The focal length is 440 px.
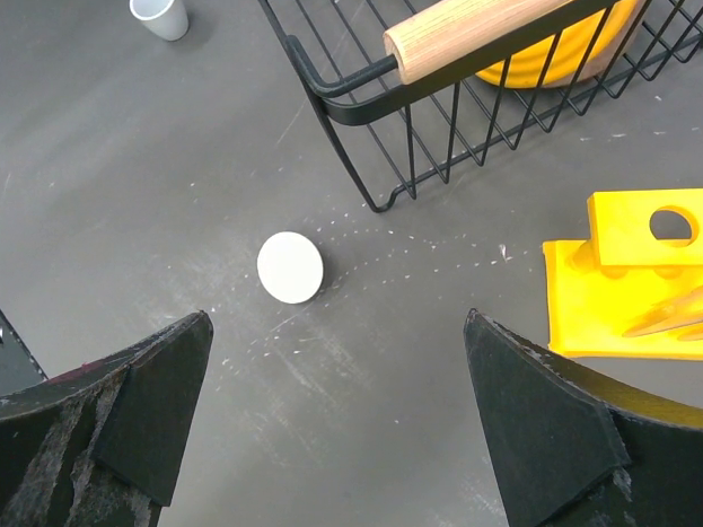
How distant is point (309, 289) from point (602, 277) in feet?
0.640

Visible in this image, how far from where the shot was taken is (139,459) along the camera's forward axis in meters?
0.097

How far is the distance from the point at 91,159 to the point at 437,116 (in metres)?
0.311

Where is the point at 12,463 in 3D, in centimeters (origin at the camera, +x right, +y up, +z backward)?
(-4.7, -2.8, -6.1)

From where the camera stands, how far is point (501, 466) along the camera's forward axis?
0.116 m

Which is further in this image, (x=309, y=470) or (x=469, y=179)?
(x=469, y=179)

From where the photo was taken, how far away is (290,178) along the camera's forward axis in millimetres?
360

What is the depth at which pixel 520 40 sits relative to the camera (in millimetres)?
180

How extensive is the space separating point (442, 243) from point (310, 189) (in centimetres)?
11.3

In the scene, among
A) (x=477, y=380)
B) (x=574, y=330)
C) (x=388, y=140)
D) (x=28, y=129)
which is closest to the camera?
(x=477, y=380)

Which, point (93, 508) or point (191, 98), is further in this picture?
point (191, 98)

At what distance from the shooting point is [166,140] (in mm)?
391

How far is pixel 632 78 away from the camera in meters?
0.332

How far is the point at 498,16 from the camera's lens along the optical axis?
140 millimetres

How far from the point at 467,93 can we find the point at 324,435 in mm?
279

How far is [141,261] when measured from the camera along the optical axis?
0.363 metres

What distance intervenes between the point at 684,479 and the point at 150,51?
49.5cm

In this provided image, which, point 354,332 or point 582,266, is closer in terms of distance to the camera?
point 582,266

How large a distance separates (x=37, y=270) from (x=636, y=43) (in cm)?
51.9

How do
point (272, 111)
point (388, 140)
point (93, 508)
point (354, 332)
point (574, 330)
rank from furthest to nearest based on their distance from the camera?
point (272, 111), point (388, 140), point (354, 332), point (574, 330), point (93, 508)

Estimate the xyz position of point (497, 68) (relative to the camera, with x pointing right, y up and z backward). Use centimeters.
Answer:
(10.1, 13.6, -30.7)

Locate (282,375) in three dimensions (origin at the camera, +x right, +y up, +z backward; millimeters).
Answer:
(-50, -81, -318)

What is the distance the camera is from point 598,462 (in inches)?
2.84
